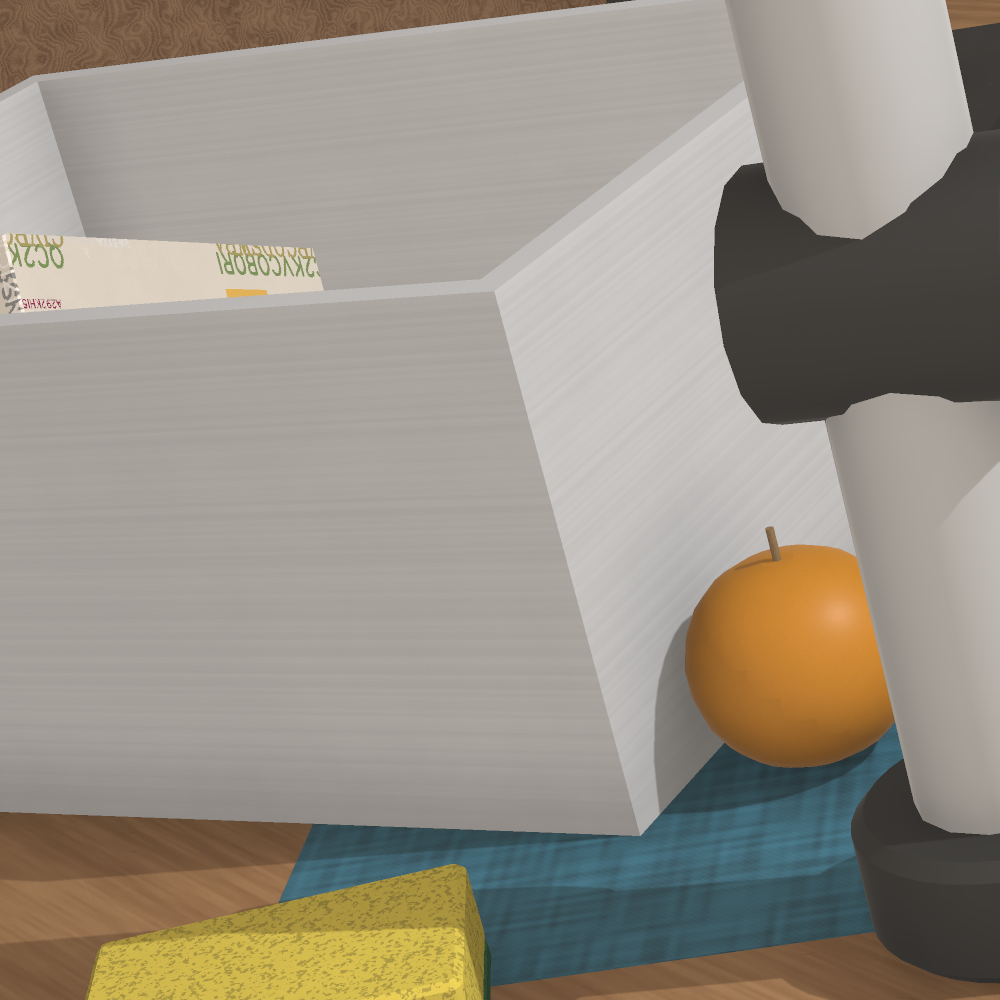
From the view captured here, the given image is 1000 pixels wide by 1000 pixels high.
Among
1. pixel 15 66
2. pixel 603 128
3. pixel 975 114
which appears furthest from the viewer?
pixel 15 66

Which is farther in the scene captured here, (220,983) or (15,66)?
(15,66)

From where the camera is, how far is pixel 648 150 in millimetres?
1185

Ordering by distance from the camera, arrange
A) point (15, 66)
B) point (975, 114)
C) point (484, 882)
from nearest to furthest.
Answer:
point (484, 882)
point (975, 114)
point (15, 66)

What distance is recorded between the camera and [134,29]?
175.0 cm

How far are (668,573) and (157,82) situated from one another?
42.0cm

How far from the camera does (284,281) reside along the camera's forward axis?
1.192 m

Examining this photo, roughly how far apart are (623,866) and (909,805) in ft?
0.375

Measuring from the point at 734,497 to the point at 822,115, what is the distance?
259mm

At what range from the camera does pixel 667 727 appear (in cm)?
95.5

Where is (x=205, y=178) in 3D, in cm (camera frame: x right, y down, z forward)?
(-11.7, -12.8, 129.4)

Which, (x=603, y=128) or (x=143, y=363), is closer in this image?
(x=143, y=363)

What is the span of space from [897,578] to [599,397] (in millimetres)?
157

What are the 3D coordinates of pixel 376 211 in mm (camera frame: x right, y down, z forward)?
(-48, -112, 1259)

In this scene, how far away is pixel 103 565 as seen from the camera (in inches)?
39.40

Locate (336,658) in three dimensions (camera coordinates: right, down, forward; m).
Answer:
(-0.049, 0.047, 0.969)

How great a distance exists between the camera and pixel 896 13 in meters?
0.741

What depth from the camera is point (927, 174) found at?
2.476ft

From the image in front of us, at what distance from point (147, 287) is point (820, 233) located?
406mm

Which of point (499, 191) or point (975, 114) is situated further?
point (975, 114)

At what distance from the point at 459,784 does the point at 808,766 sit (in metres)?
0.105

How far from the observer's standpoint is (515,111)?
1207 millimetres

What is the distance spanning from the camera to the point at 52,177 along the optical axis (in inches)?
52.04
